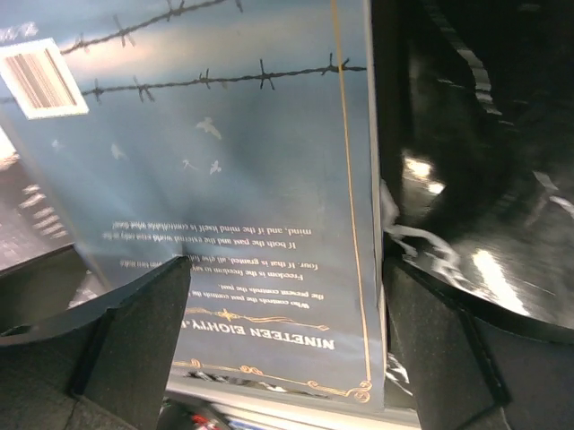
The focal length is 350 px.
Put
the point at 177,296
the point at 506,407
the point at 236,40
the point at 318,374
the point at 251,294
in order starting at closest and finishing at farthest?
1. the point at 506,407
2. the point at 236,40
3. the point at 177,296
4. the point at 251,294
5. the point at 318,374

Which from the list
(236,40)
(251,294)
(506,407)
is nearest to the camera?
(506,407)

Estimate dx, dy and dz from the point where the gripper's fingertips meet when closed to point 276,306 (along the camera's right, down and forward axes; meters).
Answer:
(-0.004, 0.019, 0.003)

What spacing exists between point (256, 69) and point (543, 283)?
116mm

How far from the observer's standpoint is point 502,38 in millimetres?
80

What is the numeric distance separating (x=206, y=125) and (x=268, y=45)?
33 mm

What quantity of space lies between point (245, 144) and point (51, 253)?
13.8 cm

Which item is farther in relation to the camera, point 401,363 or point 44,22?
point 401,363

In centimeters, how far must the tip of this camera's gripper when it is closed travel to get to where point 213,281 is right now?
3.3

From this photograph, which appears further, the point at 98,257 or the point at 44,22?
the point at 98,257

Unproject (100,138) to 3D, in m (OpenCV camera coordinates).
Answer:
(-0.067, -0.029, 0.124)

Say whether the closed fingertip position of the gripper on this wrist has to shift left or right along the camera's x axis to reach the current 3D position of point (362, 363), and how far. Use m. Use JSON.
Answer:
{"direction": "right", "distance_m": 0.035}

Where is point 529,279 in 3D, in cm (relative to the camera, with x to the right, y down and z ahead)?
(8.2, 2.1, 11.9)

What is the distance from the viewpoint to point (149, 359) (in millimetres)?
105

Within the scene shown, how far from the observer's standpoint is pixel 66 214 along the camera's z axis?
153mm

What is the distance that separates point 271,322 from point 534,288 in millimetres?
104

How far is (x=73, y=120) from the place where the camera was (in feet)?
0.401

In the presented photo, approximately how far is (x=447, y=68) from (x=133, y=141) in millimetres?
101

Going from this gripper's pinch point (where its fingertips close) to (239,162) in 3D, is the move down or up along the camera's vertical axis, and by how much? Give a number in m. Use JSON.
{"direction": "up", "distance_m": 0.038}

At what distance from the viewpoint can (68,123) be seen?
0.123 metres

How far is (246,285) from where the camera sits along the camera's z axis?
0.150 m

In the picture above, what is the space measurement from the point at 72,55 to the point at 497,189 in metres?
0.136

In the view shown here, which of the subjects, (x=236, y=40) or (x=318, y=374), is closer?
(x=236, y=40)

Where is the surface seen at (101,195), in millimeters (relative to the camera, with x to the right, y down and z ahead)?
(-76, -9, 141)

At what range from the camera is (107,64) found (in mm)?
106

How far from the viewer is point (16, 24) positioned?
106 mm

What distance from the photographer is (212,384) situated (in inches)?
15.91
